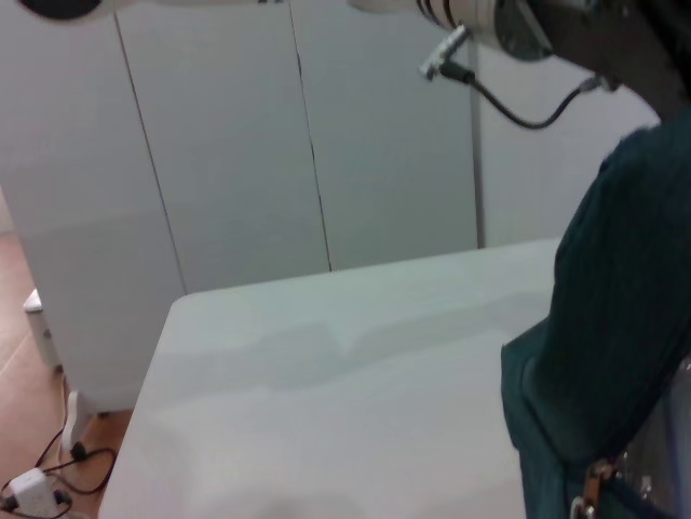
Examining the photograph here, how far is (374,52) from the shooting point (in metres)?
1.30

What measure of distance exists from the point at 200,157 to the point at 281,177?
6.95 inches

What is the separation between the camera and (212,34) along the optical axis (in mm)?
1291

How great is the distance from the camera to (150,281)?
154.2 cm

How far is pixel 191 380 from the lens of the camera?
0.60 m

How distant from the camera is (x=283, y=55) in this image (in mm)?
1309

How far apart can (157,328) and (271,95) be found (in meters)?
0.64

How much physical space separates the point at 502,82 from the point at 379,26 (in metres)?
0.29

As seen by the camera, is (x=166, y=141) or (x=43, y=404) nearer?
(x=166, y=141)

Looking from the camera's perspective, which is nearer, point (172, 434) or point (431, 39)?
point (172, 434)

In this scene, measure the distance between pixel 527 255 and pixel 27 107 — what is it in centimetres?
109.9

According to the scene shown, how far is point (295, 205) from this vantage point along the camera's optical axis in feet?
4.77

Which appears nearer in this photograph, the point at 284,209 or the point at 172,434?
the point at 172,434

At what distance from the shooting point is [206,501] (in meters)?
0.46

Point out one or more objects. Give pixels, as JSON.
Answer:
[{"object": "bag", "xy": [615, 304]}]

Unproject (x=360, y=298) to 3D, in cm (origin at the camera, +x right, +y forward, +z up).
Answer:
(0.8, 71.9, -4.1)

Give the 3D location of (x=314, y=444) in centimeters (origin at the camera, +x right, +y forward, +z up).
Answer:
(-2.9, 50.2, -14.0)

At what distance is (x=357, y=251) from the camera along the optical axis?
150.6 centimetres
